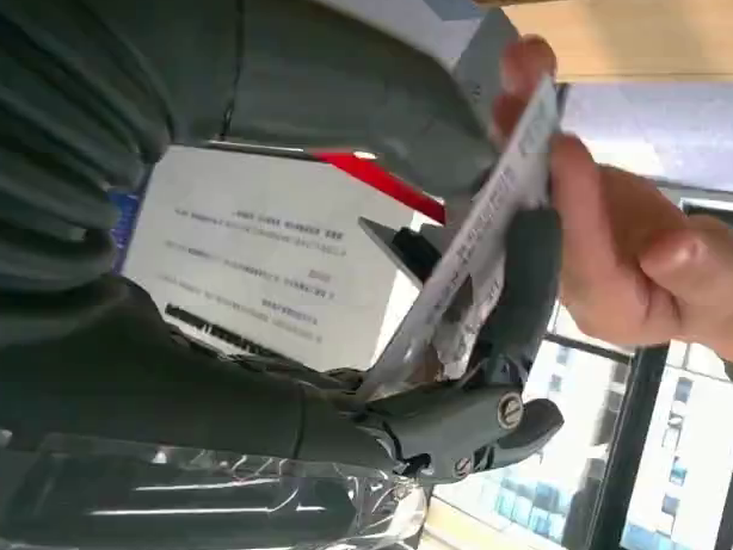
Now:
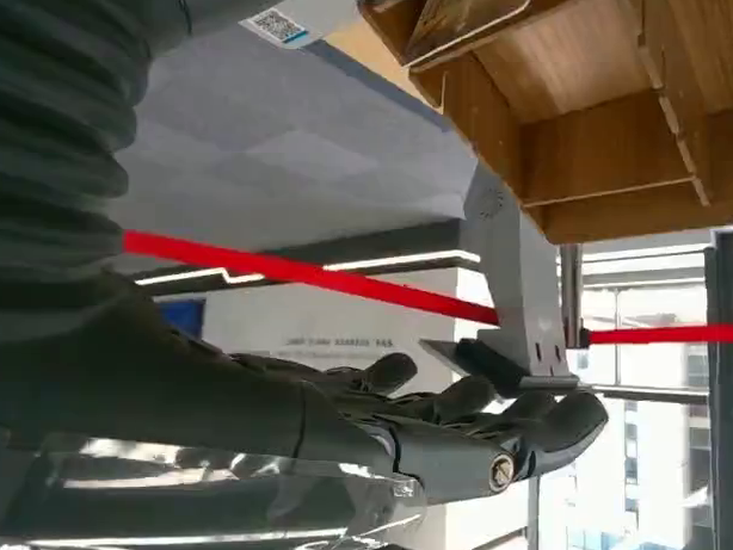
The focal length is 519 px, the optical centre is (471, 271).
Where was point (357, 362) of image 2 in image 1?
[304, 249]
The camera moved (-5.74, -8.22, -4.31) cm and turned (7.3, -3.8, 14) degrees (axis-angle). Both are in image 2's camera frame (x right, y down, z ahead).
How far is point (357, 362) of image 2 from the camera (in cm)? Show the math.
Match in image 1: (304, 249)
Lens distortion: small
Corrected for the turn = (304, 249) rotated by (-7.3, 3.8, -14) degrees = (348, 351)
Shift in y = 351 - 362 = -11 px
Pixels from centre = 351 - 271 = 80 px
Depth = (focal length * move down - pixels from centre * move ahead) / shift = (519 * (-8.22) - 80 * (-4.31)) / (-11) = (-4266.18 - (-344.8)) / (-11) = -3921.38 / (-11) = 356.5 cm
